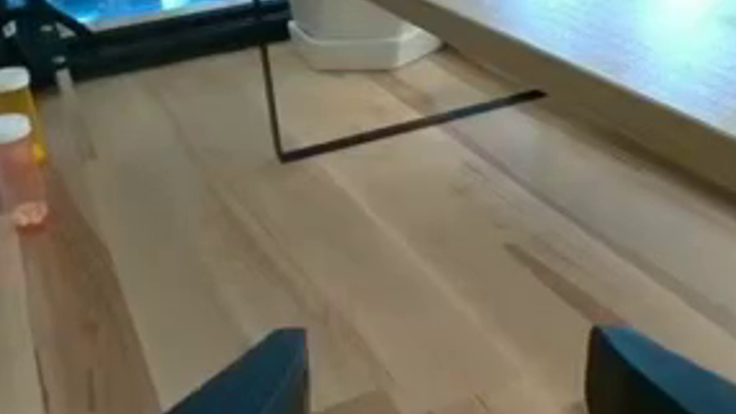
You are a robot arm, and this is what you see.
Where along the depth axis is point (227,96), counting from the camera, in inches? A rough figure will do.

Around 25 in.

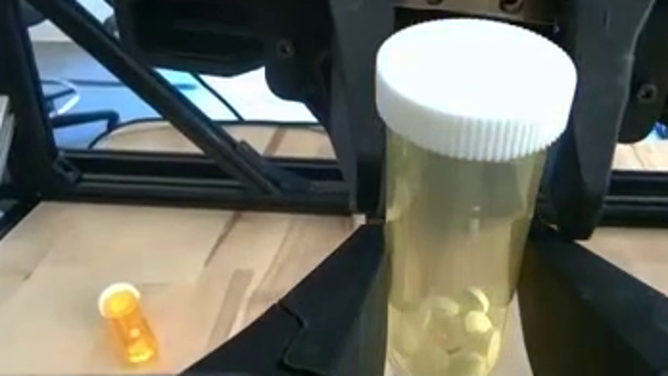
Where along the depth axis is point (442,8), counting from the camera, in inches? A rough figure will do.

Around 6 in.

